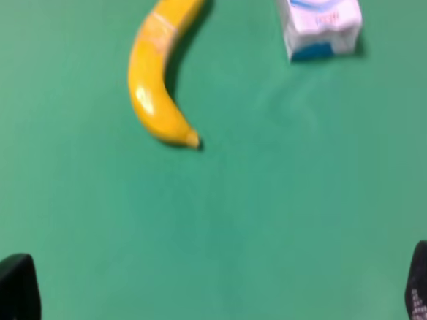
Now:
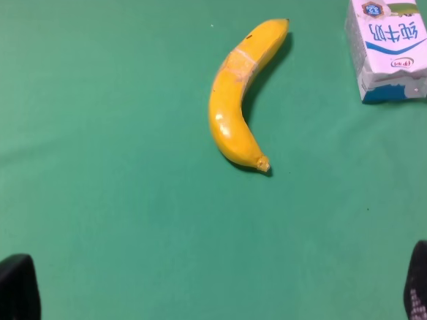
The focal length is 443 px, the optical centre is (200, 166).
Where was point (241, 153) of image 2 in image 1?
[167, 131]
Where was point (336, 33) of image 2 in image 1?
out of view
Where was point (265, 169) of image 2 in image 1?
[195, 145]
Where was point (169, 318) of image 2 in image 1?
[106, 315]
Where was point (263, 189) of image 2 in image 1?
[194, 167]
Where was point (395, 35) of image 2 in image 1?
out of view
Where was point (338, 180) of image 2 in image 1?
[269, 149]
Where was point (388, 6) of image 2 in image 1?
out of view
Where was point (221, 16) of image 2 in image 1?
out of view
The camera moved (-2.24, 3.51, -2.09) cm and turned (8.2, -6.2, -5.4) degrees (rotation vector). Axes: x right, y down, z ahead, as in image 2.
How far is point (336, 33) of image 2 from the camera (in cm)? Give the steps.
In image 1: out of view, so can't triangulate
Estimated depth ~ 48.7 cm
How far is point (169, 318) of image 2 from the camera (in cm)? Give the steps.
In image 1: (106, 315)
Lens distortion: small
Without the rotation = (106, 315) rotated by (-8.2, 6.2, 5.4) degrees = (134, 378)
Shift in y = 378 - 318 = 60 px
Pixels from centre = 378 - 166 = 212 px
Depth = (focal length * move down - pixels from centre * move ahead) / shift = (443 * 3.51 - 212 * (-2.09)) / 60 = (1554.93 - (-443.08)) / 60 = 1998.01 / 60 = 33.3 cm
